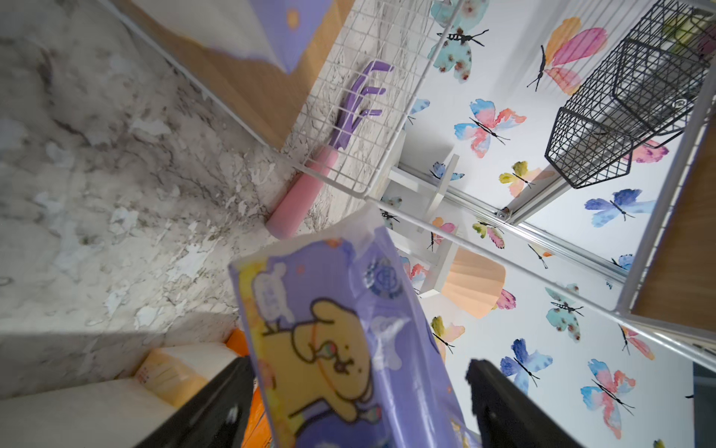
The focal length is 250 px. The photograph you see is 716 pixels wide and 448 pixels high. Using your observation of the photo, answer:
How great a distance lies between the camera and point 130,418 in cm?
12.2

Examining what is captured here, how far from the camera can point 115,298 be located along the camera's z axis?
124 mm

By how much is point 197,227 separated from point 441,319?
0.638 m

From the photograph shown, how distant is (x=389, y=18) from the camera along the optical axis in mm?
270

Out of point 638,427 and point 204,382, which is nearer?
point 204,382

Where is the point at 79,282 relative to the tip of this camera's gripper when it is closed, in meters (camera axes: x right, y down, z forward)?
(-0.119, -0.029, 0.011)

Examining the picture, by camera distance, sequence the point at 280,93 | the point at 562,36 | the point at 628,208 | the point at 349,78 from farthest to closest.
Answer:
the point at 628,208
the point at 562,36
the point at 349,78
the point at 280,93

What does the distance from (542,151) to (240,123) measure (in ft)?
2.067

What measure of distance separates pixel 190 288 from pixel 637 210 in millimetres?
843

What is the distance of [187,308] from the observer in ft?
0.585

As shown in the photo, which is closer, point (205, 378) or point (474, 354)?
point (205, 378)

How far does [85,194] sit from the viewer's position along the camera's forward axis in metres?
0.094

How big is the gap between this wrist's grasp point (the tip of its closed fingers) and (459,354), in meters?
0.645

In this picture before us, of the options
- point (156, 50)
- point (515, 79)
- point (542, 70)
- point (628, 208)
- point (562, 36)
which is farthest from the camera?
point (628, 208)

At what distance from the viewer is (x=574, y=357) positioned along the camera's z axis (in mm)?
647

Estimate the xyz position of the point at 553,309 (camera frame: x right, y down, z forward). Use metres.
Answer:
(0.529, 0.208, 0.691)

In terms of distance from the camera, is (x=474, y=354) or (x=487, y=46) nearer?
(x=487, y=46)

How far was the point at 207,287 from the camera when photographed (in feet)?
0.622

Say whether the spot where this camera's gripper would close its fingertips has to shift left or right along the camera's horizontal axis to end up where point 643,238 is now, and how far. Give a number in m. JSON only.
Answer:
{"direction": "right", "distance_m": 0.171}

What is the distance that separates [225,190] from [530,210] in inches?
28.77

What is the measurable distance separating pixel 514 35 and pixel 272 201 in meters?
0.490

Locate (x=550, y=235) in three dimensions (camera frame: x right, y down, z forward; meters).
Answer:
(0.554, 0.019, 0.733)

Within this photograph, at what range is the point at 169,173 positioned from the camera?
12.1 centimetres

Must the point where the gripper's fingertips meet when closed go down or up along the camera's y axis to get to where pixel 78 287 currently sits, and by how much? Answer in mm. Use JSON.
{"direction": "up", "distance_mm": 27}

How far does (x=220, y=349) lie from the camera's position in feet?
0.701

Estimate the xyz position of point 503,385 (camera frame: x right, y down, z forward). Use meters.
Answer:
(0.044, 0.045, 0.077)
